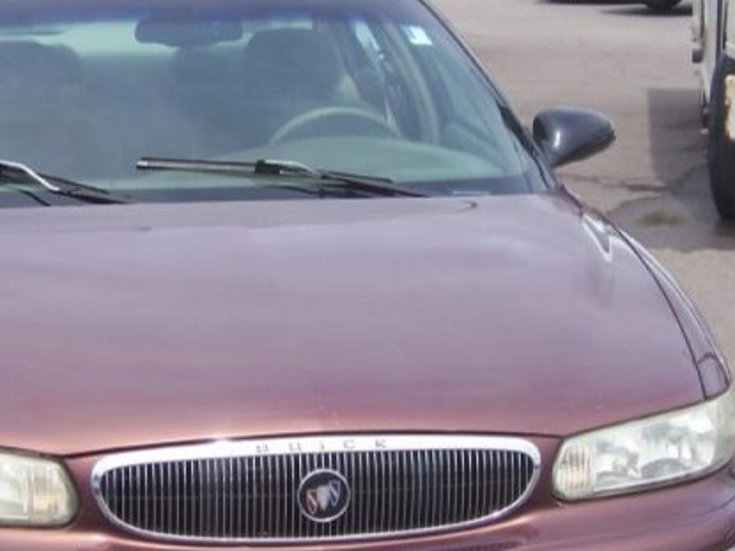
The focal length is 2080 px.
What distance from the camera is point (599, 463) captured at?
12.6ft

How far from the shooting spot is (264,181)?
485 cm

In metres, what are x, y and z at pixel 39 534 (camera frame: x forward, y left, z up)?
(3.61, 0.57, -0.45)

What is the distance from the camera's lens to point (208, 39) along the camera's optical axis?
5234mm

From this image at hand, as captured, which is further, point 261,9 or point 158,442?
point 261,9

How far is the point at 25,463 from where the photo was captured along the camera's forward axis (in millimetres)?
3622

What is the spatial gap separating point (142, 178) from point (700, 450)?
154 cm

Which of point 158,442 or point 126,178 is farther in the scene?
point 126,178

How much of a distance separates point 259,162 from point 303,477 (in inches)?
54.4

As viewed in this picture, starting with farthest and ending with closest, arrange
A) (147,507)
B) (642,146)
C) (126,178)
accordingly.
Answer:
(642,146), (126,178), (147,507)

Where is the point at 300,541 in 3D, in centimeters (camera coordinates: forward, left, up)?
(366, 12, -47)

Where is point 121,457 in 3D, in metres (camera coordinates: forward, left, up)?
(3.62, 0.43, -0.32)

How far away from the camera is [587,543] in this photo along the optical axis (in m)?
3.76

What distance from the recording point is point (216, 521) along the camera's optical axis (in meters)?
3.64

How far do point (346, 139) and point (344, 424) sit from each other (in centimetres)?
151

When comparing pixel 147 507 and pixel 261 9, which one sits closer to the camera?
pixel 147 507

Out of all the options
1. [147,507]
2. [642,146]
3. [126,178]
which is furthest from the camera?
[642,146]

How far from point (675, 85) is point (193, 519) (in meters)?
13.5

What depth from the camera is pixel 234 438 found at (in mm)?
3643

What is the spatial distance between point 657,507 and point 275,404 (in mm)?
748

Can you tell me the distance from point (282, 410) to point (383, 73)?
1822 millimetres

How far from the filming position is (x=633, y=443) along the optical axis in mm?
3881

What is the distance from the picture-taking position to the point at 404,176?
16.3 feet
